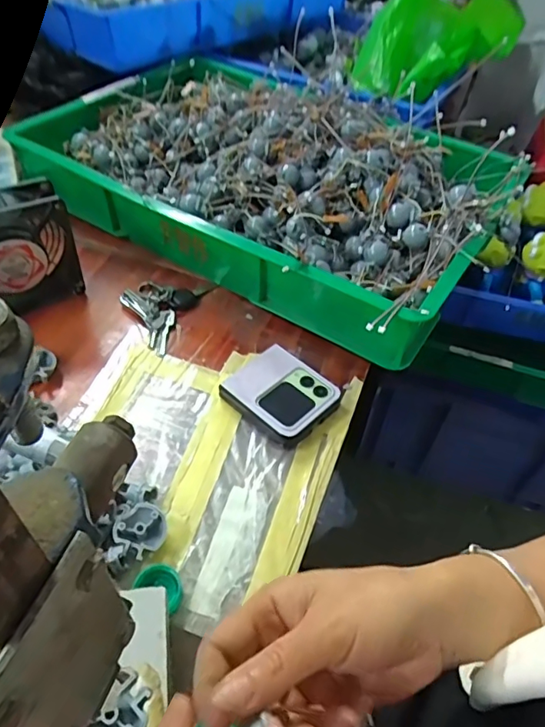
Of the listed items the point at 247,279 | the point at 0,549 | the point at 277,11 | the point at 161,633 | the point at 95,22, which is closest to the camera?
the point at 0,549

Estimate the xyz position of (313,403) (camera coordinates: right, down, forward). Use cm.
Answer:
(3.6, 3.6, 46.2)

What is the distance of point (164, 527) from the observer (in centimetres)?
38.4

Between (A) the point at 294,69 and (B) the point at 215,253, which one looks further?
(A) the point at 294,69

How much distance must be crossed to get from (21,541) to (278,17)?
1236mm

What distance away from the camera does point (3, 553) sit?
0.120 m

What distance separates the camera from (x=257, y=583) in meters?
0.371

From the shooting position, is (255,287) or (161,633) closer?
(161,633)

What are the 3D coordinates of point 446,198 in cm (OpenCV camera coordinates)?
(19.5, -18.4, 57.8)

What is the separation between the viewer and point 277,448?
451 millimetres

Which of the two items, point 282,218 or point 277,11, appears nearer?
point 282,218

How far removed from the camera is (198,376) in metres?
0.495

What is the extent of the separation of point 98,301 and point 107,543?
297 millimetres

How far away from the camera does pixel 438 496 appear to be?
1214mm

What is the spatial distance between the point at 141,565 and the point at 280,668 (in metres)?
0.179

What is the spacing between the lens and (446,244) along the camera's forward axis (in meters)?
0.531

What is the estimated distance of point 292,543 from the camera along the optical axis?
394 millimetres

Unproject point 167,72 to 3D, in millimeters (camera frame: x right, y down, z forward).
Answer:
(-159, -441, 780)

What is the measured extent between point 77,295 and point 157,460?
242mm

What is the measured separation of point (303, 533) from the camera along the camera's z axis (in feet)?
1.310

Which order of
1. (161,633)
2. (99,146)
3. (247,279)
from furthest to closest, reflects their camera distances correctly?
(99,146)
(247,279)
(161,633)

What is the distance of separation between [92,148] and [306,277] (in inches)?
14.45

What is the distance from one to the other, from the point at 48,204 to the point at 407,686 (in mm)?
480
